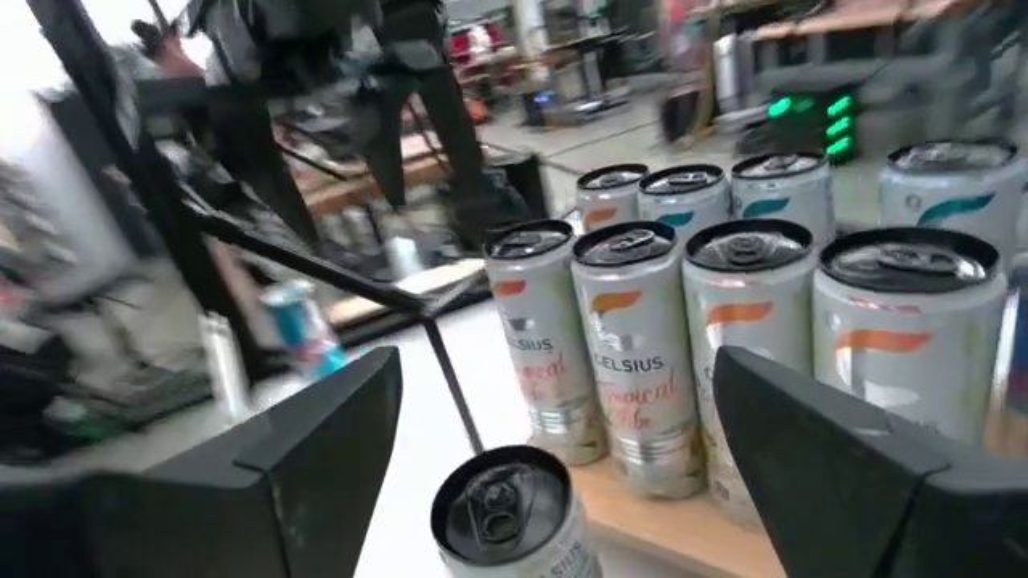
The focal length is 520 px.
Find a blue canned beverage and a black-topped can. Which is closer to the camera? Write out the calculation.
Blue canned beverage: at (305, 331), depth ≈ 52.9 cm
Black-topped can: at (508, 512), depth ≈ 18.7 cm
Compare the depths: 18.7 < 52.9
Closer to the camera: black-topped can
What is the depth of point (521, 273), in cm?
29.0
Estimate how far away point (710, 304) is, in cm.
22.4
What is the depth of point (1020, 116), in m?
2.857
